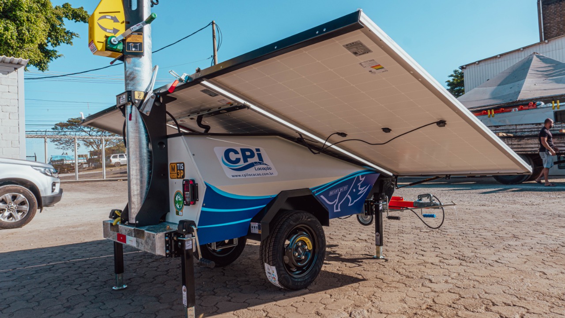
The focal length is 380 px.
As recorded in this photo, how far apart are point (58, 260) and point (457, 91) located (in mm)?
38768

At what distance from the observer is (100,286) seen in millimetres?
4309

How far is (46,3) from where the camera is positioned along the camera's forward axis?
1830cm

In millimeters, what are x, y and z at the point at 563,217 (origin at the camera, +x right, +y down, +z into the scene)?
(5328, 1109, 7188)

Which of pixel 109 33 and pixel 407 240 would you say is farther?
pixel 407 240

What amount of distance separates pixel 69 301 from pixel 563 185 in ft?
46.2

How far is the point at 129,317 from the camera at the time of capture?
133 inches

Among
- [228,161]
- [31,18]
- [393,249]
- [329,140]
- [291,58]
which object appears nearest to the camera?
[291,58]

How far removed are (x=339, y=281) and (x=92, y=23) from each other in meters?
3.70

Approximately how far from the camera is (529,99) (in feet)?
55.5

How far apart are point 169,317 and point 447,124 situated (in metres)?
3.05

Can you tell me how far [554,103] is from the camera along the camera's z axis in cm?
1530

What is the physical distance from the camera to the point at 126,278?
4586mm

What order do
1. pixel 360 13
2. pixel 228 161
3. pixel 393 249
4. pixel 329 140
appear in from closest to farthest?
1. pixel 360 13
2. pixel 228 161
3. pixel 329 140
4. pixel 393 249

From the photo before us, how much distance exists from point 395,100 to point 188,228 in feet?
6.58

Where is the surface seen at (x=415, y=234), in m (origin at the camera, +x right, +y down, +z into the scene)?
(2.29, 1.29, 6.52)

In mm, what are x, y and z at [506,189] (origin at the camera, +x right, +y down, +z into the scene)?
(7032, 965, 11922)

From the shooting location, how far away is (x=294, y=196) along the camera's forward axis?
4.00 m

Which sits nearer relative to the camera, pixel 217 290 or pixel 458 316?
pixel 458 316

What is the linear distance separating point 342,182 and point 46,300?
3.45 metres

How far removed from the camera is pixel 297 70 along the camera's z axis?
2.88m

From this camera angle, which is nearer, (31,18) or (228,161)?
(228,161)

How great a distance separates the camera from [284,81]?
10.1 feet
